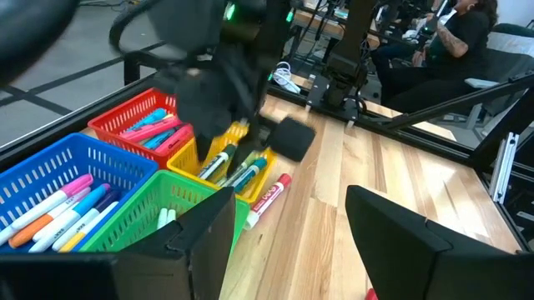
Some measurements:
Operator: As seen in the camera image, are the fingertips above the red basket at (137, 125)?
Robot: no
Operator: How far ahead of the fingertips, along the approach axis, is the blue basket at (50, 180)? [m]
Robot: 0.173 m
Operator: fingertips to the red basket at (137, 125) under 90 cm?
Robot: yes
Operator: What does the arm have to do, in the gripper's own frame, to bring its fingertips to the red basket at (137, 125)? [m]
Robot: 0.213 m left, then 0.046 m down, then 0.305 m forward
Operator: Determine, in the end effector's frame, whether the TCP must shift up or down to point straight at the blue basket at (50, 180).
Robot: down
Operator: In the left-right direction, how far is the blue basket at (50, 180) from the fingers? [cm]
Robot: 25.5 cm left
